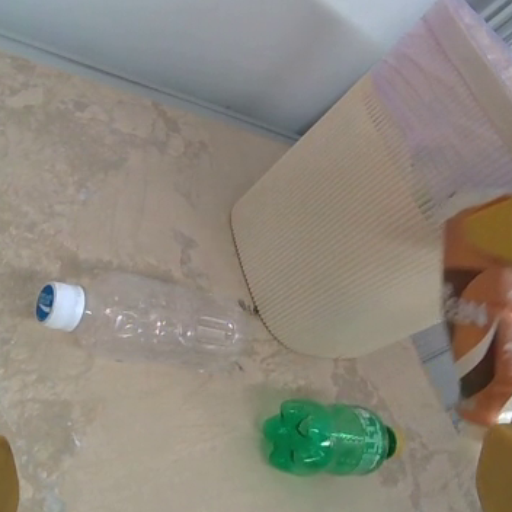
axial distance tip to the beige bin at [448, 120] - 14 inches.
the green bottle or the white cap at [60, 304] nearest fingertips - The white cap.
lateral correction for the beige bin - 6 inches to the right.
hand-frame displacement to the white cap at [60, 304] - 5 inches to the left; 5 inches down; 10 inches forward.
